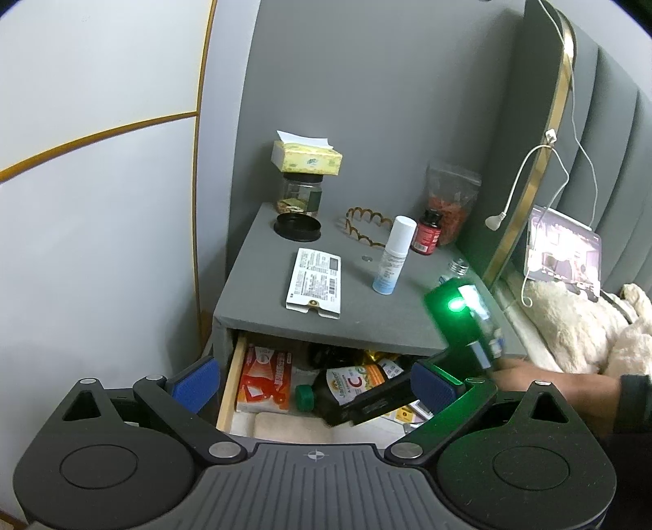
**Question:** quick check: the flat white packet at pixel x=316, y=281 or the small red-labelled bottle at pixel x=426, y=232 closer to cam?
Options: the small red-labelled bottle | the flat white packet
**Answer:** the flat white packet

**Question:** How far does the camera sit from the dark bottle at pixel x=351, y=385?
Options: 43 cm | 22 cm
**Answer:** 43 cm

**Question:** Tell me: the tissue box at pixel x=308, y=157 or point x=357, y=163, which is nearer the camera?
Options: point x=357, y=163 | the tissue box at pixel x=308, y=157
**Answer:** the tissue box at pixel x=308, y=157

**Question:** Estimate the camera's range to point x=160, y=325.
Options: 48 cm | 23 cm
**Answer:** 48 cm

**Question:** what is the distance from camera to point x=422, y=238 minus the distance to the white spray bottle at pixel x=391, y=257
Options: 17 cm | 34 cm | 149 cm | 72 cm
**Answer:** 17 cm

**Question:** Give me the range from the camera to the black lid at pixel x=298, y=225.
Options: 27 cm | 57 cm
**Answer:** 57 cm

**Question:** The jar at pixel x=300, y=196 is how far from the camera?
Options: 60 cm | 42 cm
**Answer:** 60 cm

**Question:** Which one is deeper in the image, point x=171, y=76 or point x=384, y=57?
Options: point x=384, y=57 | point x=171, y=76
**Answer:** point x=384, y=57

